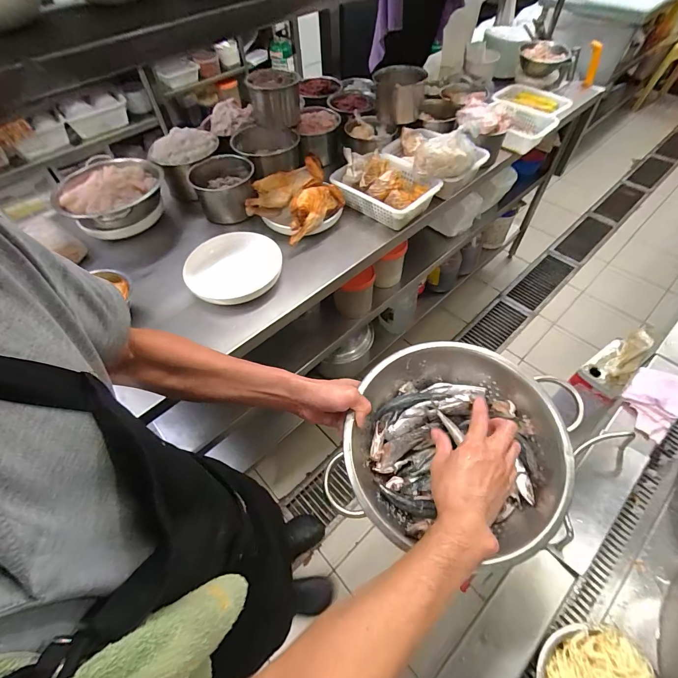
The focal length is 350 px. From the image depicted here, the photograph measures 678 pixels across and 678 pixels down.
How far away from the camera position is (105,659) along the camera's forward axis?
0.578ft

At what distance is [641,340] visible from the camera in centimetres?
108.3

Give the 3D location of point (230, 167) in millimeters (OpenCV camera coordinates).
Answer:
(-292, -463, 953)

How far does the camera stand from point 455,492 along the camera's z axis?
0.366m

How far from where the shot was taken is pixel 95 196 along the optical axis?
34.89 inches

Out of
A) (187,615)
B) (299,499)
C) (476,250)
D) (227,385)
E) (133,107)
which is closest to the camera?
(187,615)

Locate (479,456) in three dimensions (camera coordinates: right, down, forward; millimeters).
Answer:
(151, 126, 380)

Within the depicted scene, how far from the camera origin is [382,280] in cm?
116.8

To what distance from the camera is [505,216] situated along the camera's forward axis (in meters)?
1.504

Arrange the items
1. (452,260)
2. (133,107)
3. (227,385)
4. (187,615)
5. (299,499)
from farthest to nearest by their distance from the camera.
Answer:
(133,107)
(452,260)
(299,499)
(227,385)
(187,615)

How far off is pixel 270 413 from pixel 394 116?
3.436 feet

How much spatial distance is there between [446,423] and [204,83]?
2.184m

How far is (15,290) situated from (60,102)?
2046mm

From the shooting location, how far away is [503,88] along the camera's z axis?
120.8 cm

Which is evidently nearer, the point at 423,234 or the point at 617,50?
the point at 423,234

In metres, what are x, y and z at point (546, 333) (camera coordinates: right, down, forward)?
(0.949, -0.024, 1.621)

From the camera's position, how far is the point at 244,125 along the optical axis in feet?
3.326

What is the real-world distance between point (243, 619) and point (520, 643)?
1.323 feet

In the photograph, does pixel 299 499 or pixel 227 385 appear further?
pixel 299 499

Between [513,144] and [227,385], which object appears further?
[513,144]

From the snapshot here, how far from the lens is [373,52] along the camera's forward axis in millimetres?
1269

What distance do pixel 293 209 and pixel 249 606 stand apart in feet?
2.616

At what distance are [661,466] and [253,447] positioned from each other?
107.5cm
